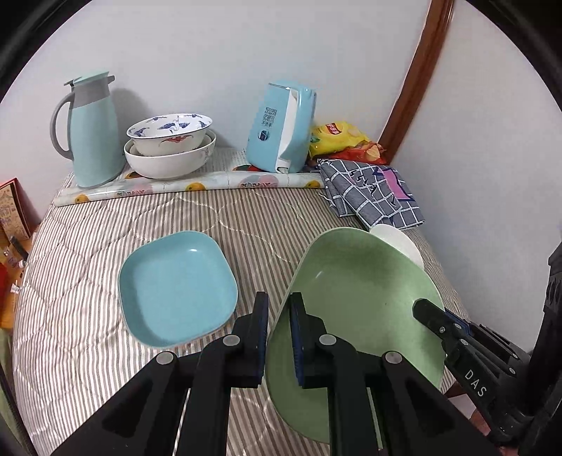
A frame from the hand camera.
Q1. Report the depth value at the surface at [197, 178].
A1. About 37.8 centimetres.

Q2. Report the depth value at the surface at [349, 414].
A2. About 4.3 centimetres.

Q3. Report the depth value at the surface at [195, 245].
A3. About 27.6 centimetres.

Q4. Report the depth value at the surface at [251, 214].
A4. About 38.0 centimetres.

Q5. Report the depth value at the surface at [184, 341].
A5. About 19.8 centimetres.

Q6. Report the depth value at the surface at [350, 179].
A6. About 44.0 centimetres.

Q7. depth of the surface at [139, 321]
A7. The depth is 20.9 centimetres.

